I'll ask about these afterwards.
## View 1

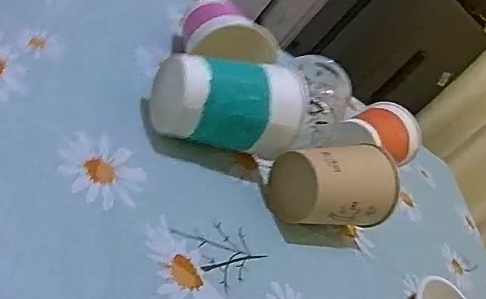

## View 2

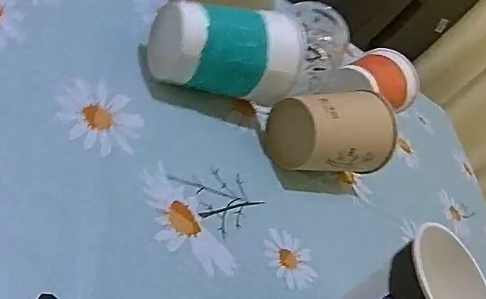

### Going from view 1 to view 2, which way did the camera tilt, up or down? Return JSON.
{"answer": "down"}

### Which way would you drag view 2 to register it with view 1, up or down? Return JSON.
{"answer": "down"}

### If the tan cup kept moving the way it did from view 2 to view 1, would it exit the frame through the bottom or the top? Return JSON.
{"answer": "the bottom"}

